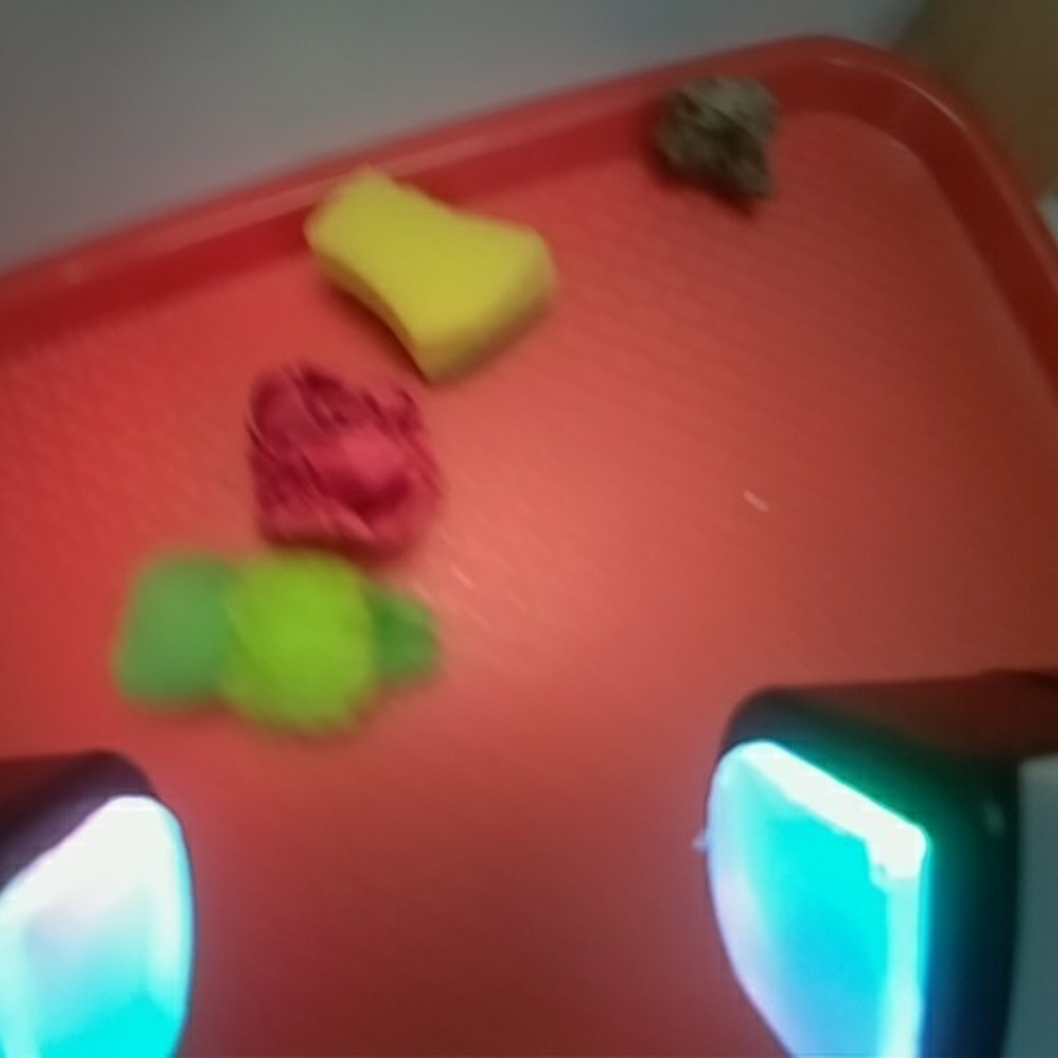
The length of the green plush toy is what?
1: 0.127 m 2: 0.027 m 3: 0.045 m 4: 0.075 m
4: 0.075 m
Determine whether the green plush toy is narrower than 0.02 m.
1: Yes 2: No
2: No
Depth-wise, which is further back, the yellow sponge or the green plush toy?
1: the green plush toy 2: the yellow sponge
2: the yellow sponge
